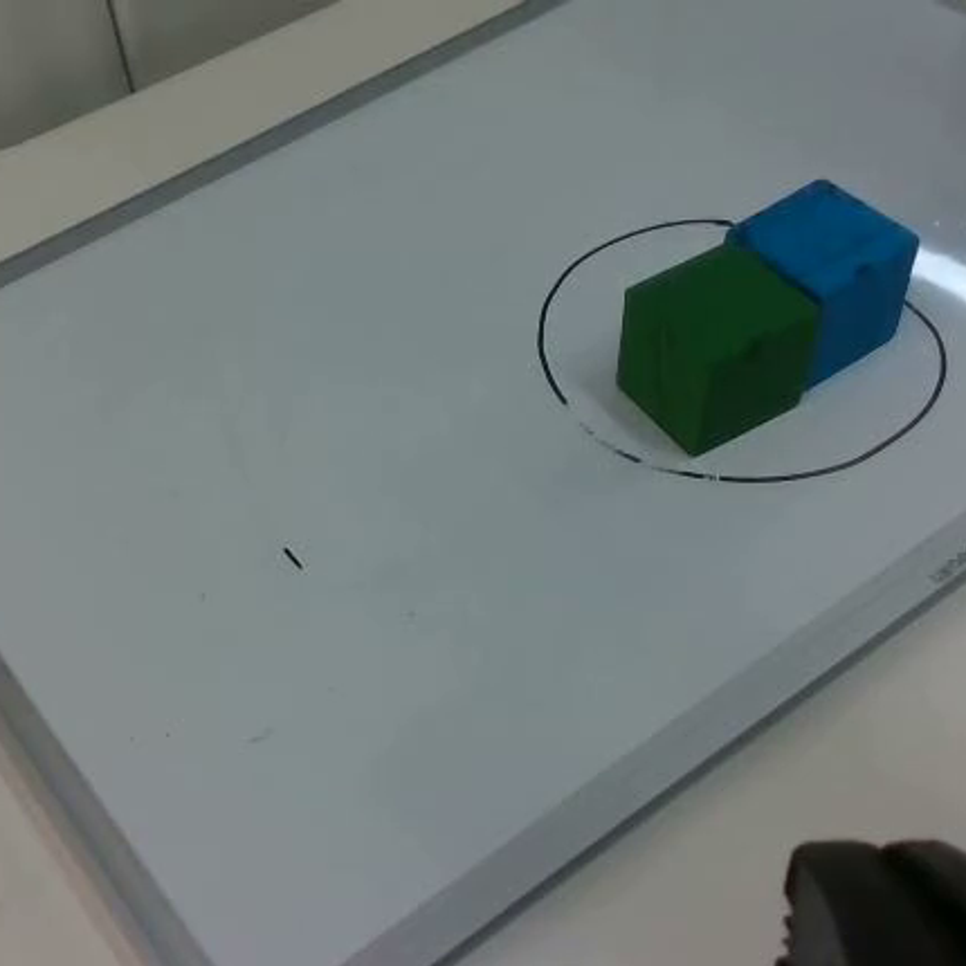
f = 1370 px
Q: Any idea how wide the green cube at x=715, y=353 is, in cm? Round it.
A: 7
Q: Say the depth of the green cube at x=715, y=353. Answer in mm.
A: 481
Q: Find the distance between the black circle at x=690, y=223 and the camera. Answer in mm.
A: 604
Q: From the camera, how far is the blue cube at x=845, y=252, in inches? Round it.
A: 20
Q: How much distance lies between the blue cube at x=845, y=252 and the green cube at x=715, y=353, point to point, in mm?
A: 70
